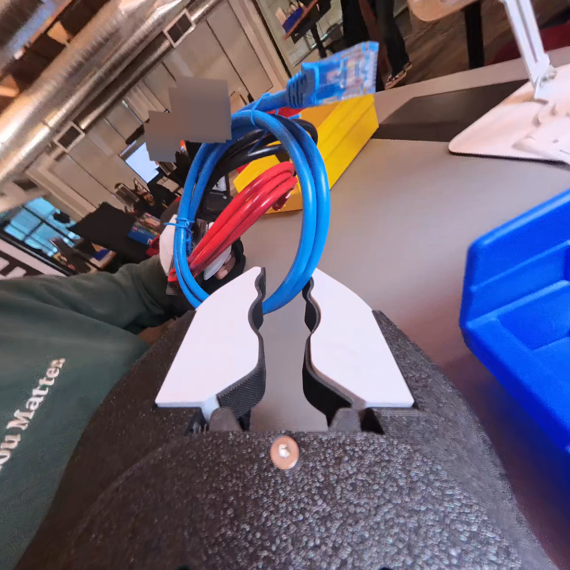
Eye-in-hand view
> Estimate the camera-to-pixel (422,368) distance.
7.2 cm
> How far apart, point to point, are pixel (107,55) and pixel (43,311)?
617.7 cm
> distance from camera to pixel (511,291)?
12.4 cm
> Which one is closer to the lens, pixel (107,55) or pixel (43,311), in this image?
pixel (43,311)
